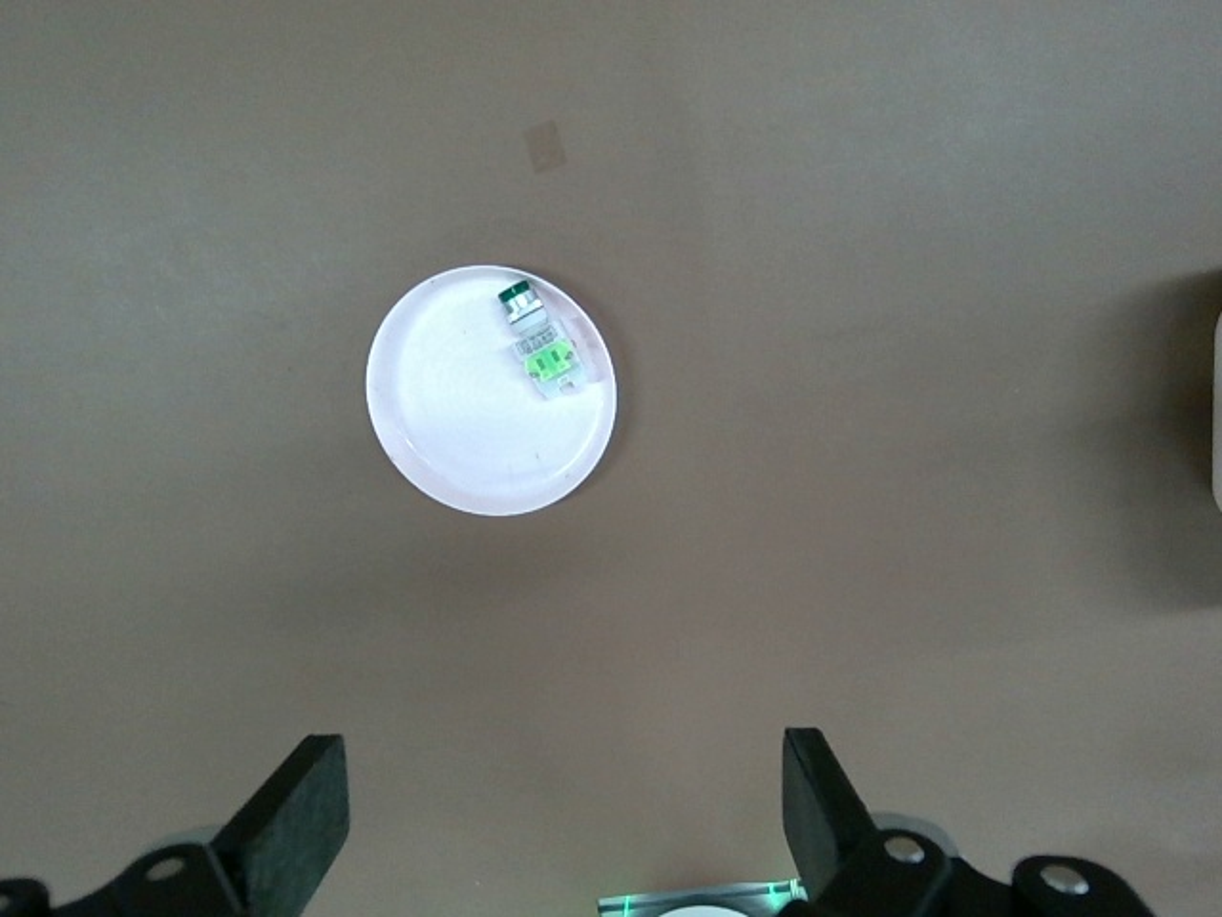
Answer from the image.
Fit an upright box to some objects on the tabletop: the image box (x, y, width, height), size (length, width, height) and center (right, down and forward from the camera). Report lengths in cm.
1. white plastic object: [498, 279, 88, 120]; [8.4, 3.8, 2.7]; [-4.7, -8.5, 53.0] cm

